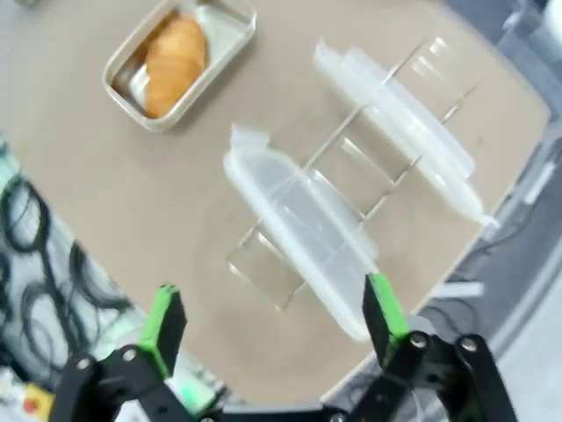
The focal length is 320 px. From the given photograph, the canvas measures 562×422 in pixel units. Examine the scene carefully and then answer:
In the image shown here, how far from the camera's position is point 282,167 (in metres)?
0.36

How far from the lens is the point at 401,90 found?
37.3cm

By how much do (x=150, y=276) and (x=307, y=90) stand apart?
316 millimetres

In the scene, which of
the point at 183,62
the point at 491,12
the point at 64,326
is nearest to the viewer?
the point at 183,62

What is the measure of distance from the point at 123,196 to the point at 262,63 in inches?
10.23

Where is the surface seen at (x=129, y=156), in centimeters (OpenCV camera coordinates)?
(-21.4, -8.2, 40.0)

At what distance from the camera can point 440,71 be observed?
1.209 feet

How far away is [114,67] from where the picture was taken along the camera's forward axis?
1.315 feet

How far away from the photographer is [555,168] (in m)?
1.14

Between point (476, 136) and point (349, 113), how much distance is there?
17.7 centimetres

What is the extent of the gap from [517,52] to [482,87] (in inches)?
49.77

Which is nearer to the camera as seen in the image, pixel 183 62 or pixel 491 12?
pixel 183 62

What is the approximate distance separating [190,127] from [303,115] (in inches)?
5.76

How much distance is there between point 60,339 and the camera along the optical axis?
2.000 ft

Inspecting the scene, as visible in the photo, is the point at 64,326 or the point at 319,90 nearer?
the point at 319,90

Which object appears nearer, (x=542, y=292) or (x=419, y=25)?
(x=419, y=25)

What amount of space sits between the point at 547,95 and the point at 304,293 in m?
1.57

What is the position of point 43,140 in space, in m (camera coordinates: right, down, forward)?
(-0.403, -0.127, 0.414)

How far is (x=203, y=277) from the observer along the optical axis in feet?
1.27

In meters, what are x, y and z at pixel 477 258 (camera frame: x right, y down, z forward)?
(0.814, 0.177, 1.171)

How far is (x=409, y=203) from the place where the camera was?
37.0 cm

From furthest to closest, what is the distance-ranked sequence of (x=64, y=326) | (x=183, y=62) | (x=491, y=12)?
(x=491, y=12) → (x=64, y=326) → (x=183, y=62)

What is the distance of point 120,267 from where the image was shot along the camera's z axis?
0.40 metres
